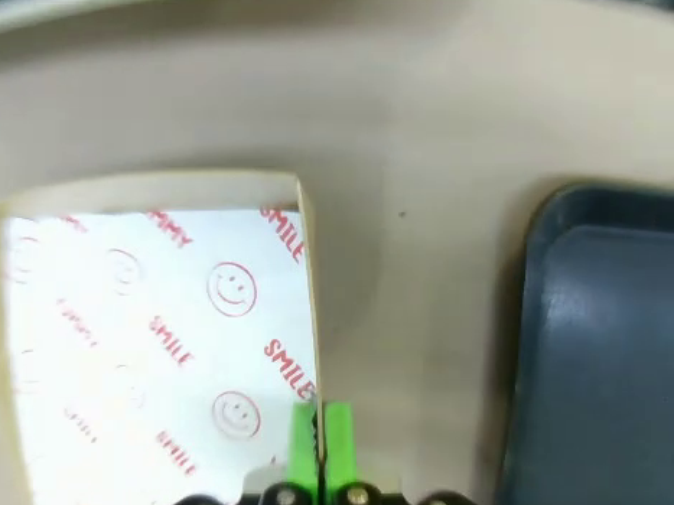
Q1. How far is the empty paper box at x=159, y=354 from me, looking through this camera? Answer in a sentence.
A1. It's 24.2 cm away.

Q2. quick q: pixel x=475, y=354 under 60 cm from the cam?
A2. Yep

Q3. Give an estimate of the distance between pixel x=257, y=238 and the empty paper box at x=159, y=354. Tell me briefly.
A3. About 7.7 cm, straight-line.

Q4. Range to pixel x=648, y=336? Answer in a sentence.
A4. Pixel x=648, y=336 sits about 23.8 cm away.

Q5. Let me know the depth of pixel x=472, y=394. Tell me briefly.
A5. Roughly 25.1 cm from the viewpoint.

